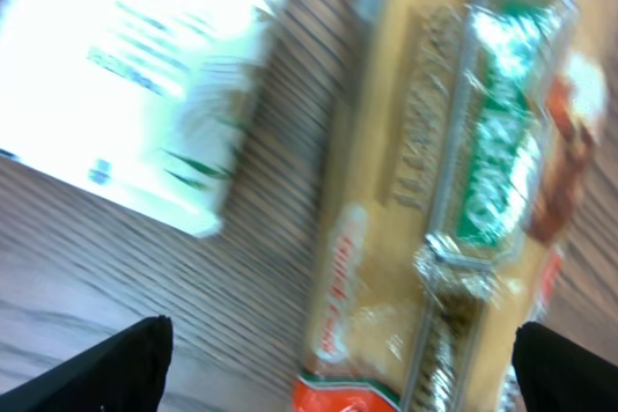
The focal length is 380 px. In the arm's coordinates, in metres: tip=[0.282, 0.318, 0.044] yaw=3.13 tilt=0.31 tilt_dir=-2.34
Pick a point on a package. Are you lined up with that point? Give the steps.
Package: at (469, 118)
Where the gripper would land: (333, 313)
Offset right in the image ≈ 0.035 m
Offset up in the image ≈ 0.055 m
Image right, in the arm's axes = (cos(yaw), sin(yaw)) = (cos(3.13), sin(3.13)) = (-1.000, 0.012)
Image up, in the arm's axes = (-sin(yaw), cos(yaw)) = (-0.012, -1.000)
Move = offset right × image right + offset up × image up = 0.035 × (-1.000, 0.012) + 0.055 × (-0.012, -1.000) = (-0.036, -0.055) m
New position = tip + move = (0.282, 0.318) + (-0.036, -0.055) = (0.246, 0.263) m
Length of the move = √((-0.036)² + (-0.055)²) = 0.066 m
Lined up (within 0.02 m)? 0.066 ≥ 0.02, so no
